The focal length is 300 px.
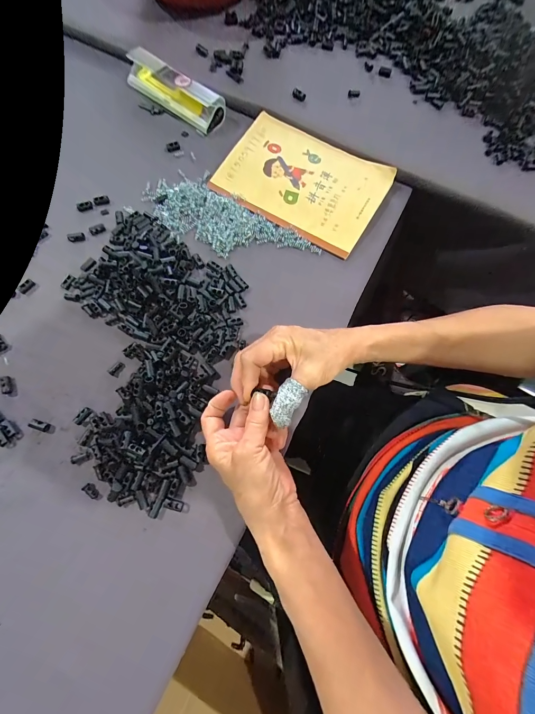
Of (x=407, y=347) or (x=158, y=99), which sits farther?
(x=158, y=99)

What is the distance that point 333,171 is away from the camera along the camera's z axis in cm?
39.4

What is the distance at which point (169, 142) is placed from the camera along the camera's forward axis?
0.419 metres

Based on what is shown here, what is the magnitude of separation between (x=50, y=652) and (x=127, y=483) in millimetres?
158

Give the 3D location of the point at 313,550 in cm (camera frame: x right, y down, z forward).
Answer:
(3.7, 15.4, 23.6)

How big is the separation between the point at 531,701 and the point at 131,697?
32.4cm

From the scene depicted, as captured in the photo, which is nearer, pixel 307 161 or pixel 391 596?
pixel 391 596

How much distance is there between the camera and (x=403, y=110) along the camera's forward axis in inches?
17.21

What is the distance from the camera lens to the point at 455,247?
0.456m

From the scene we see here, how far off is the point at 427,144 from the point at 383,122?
0.239 ft

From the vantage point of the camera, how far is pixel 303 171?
39.7 cm

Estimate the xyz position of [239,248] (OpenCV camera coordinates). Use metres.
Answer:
(-0.036, -0.137, 0.377)

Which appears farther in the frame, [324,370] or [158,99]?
[158,99]

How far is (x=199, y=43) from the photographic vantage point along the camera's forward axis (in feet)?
1.457

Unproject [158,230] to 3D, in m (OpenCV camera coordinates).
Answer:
(-0.137, -0.159, 0.374)

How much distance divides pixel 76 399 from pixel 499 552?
38.0 cm

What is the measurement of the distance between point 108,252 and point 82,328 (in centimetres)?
9.7

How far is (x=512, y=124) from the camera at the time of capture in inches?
16.17

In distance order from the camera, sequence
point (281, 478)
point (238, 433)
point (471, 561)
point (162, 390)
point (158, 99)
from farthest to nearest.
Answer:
point (158, 99) > point (162, 390) > point (238, 433) > point (281, 478) > point (471, 561)

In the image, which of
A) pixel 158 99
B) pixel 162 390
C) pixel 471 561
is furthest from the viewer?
pixel 158 99

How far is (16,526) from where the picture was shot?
0.947ft

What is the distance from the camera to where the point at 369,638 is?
22.7 centimetres

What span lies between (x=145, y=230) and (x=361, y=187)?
0.286 m
